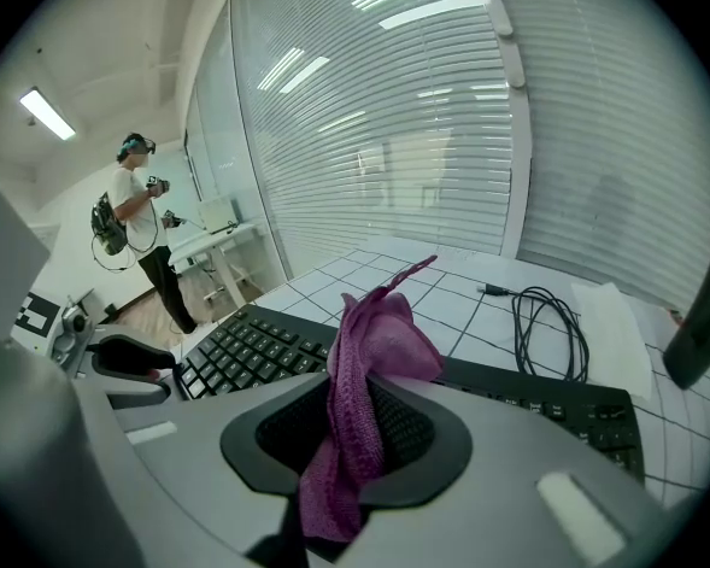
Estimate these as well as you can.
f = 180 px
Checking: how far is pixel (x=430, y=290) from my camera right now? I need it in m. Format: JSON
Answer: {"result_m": 0.254}
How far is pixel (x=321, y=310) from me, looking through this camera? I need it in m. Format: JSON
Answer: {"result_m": 0.244}
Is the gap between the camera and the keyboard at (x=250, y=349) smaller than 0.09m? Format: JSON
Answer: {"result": false}
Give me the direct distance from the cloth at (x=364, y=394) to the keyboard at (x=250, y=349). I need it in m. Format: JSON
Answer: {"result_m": 0.133}
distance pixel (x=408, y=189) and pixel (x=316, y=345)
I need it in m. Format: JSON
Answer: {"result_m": 0.424}
